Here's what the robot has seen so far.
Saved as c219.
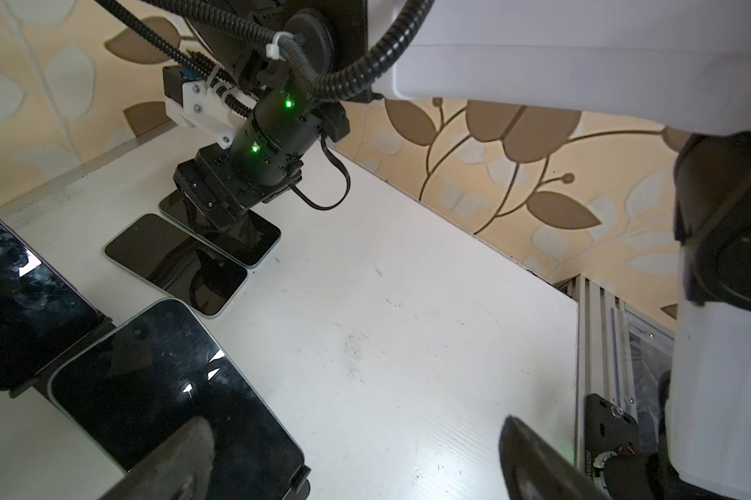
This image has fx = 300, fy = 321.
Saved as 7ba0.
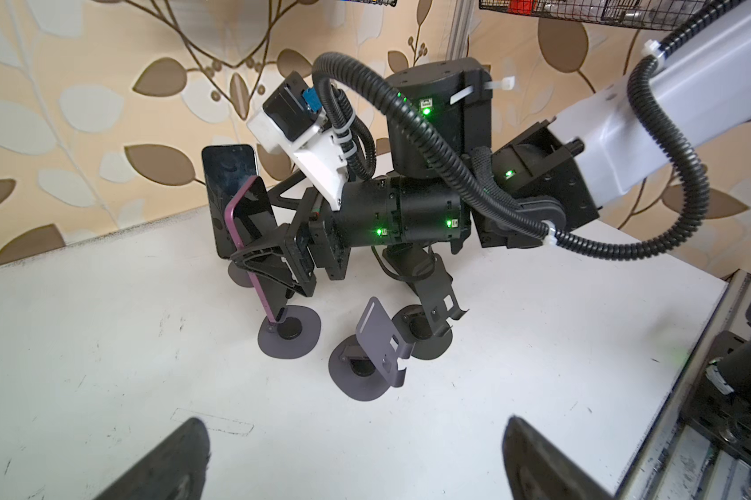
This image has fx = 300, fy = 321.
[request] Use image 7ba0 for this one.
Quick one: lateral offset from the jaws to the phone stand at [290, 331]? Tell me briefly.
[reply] Best guess: 8.6 cm left.
